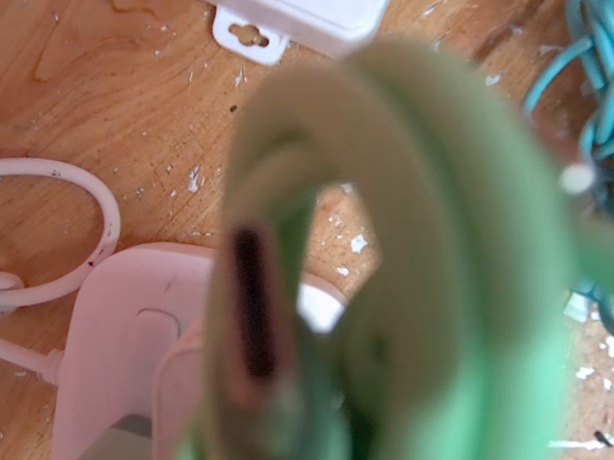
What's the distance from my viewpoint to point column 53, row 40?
18.0 centimeters
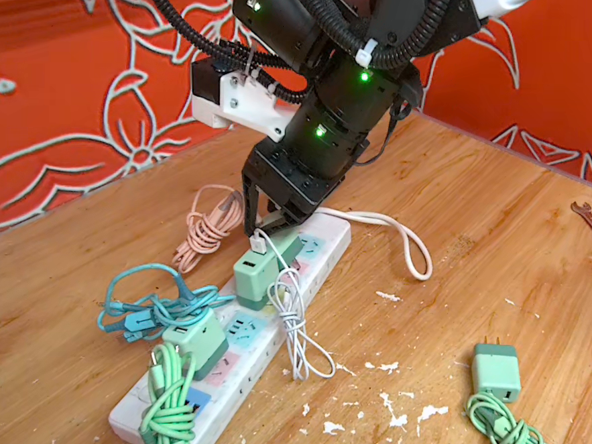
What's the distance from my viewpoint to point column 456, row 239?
55.9 centimeters
